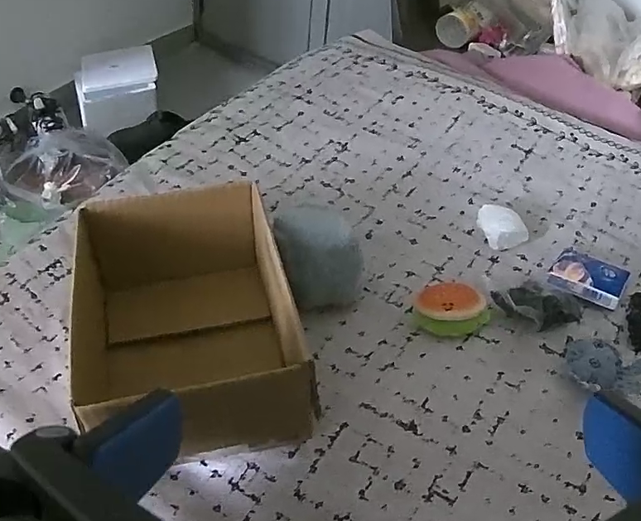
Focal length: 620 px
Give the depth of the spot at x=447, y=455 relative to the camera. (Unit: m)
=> ~0.424 metres
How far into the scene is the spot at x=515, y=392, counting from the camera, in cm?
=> ~46.0 centimetres
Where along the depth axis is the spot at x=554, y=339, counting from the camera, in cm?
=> ~49.4 centimetres
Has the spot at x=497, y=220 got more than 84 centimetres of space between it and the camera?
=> No
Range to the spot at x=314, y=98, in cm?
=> ~75.7 centimetres
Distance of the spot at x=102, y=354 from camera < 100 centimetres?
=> Yes
